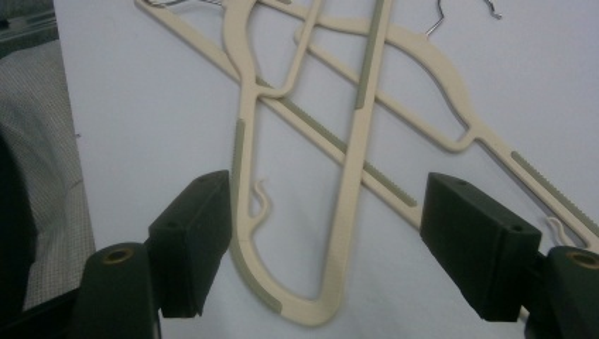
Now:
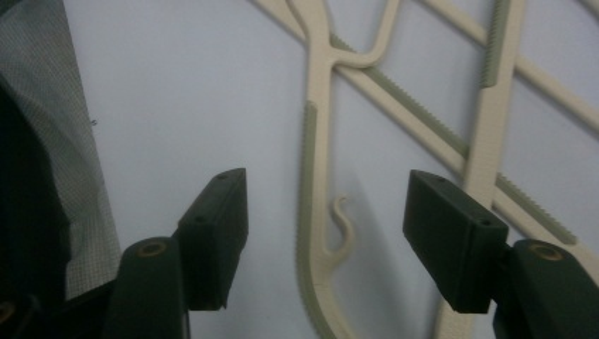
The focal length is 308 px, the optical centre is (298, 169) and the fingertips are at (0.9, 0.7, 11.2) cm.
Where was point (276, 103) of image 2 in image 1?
[217, 121]
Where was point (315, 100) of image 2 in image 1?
[244, 118]
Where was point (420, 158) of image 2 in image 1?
[315, 155]
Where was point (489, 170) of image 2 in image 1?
[359, 160]
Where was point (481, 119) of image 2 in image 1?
[353, 128]
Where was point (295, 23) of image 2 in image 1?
[233, 70]
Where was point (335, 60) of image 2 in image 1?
[259, 93]
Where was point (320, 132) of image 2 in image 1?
[246, 137]
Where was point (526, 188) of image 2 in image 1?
[385, 172]
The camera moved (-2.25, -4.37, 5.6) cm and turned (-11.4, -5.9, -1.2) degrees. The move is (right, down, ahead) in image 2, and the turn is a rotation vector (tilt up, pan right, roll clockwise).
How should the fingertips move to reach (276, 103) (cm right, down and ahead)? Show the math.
Same point in image 1: (217, 121)
Lens distortion: small
Without the rotation = (217, 121) rotated by (11.4, 5.9, 1.2) degrees = (249, 56)
Shift in y = 56 - 103 = -47 px
Pixels from centre = 56 - 169 = -113 px
Depth = (focal length · move down - pixels from centre · move ahead) / shift = (308 · (-4.37) - (-113) · 5.6) / (-47) = (-1345.96 - (-632.8)) / (-47) = -713.16 / (-47) = 15.2 cm
Right of the camera = (x - centre x) · depth / focal length = (276 - 298) · 15.2 / 308 = -1.1 cm
Down from the camera = (y - centre y) · depth / focal length = (103 - 169) · 15.2 / 308 = -3.3 cm
Offset = (right, down, depth) - fingertips = (-1.1, -3.3, 15.2) - (0.9, 0.7, 11.2) = (-2.0, -4.0, 4.0) cm
Between the fingers? no
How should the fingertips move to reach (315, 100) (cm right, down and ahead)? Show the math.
Same point in image 1: (244, 118)
Lens distortion: small
Without the rotation = (244, 118) rotated by (11.4, 5.9, 1.2) degrees = (276, 52)
Shift in y = 52 - 100 = -48 px
Pixels from centre = 52 - 169 = -117 px
Depth = (focal length · move down - pixels from centre · move ahead) / shift = (308 · (-4.37) - (-117) · 5.6) / (-48) = (-1345.96 - (-655.2)) / (-48) = -690.76 / (-48) = 14.4 cm
Right of the camera = (x - centre x) · depth / focal length = (315 - 298) · 14.4 / 308 = 0.8 cm
Down from the camera = (y - centre y) · depth / focal length = (100 - 169) · 14.4 / 308 = -3.2 cm
Offset = (right, down, depth) - fingertips = (0.8, -3.2, 14.4) - (0.9, 0.7, 11.2) = (-0.1, -3.9, 3.2) cm
Between the fingers? no
